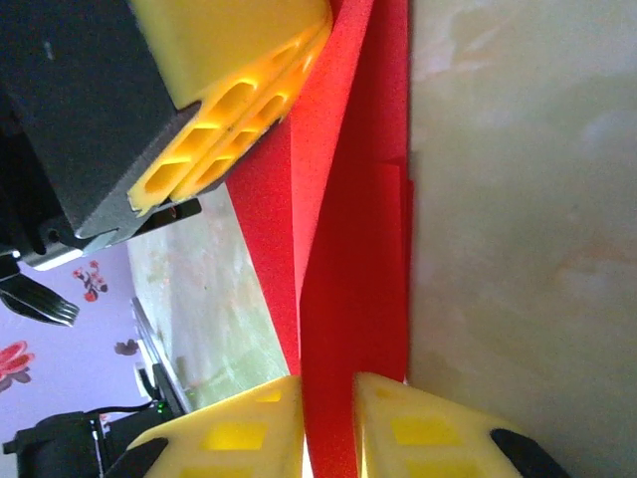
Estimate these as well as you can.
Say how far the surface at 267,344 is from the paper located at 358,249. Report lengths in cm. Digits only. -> 8.9
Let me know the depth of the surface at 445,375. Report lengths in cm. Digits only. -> 8.0
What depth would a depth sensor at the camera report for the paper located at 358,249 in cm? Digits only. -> 8.9
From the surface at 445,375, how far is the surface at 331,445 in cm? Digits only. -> 3.7
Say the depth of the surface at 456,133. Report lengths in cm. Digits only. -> 6.7
